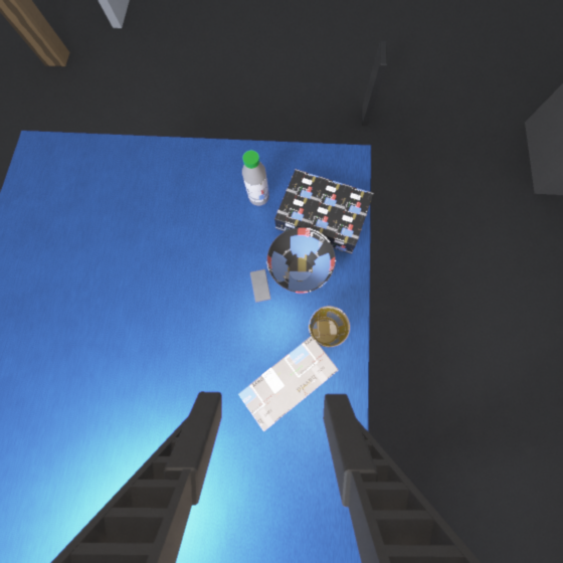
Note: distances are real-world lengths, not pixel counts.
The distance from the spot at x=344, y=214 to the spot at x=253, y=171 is 20.0 centimeters.
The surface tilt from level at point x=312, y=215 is 0 deg.
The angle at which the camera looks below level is 75 deg.
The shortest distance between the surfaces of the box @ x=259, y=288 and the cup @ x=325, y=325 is 9.7 centimeters.
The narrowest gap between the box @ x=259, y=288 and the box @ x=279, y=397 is 11.5 centimeters.
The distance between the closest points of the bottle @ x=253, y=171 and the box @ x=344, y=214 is 4.2 centimeters.
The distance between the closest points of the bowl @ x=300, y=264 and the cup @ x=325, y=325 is 3.7 centimeters.
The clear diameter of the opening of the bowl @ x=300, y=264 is 12.8 centimeters.
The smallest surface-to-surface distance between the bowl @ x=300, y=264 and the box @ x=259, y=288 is 3.2 centimeters.
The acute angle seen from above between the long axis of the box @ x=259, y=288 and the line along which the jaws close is 78 deg.
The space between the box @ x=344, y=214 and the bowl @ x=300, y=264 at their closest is 1.0 centimeters.
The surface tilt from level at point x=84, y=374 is 0 deg.
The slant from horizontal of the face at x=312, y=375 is 0 deg.
